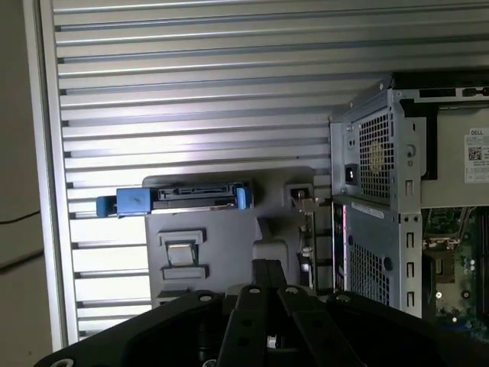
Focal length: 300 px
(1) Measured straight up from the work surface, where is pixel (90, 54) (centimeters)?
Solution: 0.0cm
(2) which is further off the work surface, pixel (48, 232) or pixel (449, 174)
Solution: Pixel (449, 174)
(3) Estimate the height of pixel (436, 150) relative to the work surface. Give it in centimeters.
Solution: 16.6cm
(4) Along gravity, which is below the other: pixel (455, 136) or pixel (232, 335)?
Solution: Pixel (455, 136)
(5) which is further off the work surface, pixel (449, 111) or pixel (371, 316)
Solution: Pixel (371, 316)
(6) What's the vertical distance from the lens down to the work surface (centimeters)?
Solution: 38.5cm
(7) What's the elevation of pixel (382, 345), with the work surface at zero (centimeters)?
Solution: 28.6cm
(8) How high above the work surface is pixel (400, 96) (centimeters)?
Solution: 16.4cm
